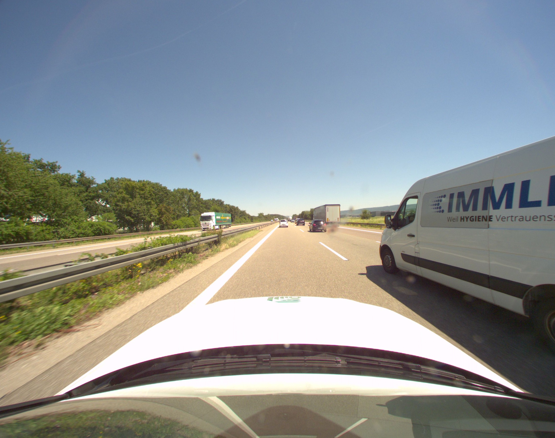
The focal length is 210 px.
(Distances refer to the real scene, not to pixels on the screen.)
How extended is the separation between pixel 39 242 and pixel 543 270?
1179 inches

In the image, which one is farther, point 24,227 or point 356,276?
point 24,227

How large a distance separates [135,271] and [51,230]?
88.0ft

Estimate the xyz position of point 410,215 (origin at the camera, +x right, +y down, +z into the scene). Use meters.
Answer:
(2.72, -0.04, 4.38)

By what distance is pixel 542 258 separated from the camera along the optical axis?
7.52 ft

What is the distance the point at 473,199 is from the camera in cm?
319

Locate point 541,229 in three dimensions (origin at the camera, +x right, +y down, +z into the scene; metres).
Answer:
(2.88, 0.13, 2.30)

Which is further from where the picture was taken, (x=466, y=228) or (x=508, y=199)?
(x=466, y=228)

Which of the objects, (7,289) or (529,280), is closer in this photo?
(529,280)

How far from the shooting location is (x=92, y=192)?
40919mm

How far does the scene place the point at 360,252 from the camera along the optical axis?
9353 millimetres

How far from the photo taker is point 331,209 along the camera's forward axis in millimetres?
35148

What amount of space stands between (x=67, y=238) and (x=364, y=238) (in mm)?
32725

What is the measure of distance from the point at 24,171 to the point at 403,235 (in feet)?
104

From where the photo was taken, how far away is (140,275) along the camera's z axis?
5.81m

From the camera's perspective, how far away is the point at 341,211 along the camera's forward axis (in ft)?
116

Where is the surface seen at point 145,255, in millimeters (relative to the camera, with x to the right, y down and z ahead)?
(-4053, 1105, 6202)

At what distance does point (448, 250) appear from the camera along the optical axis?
11.8 feet

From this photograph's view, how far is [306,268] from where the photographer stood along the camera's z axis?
20.8 ft

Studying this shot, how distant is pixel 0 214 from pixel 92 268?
88.6 ft

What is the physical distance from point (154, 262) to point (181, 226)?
46759mm

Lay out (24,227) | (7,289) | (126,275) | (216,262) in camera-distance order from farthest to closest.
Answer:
(24,227)
(216,262)
(126,275)
(7,289)

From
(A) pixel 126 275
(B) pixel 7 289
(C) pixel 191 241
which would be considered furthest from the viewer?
(C) pixel 191 241
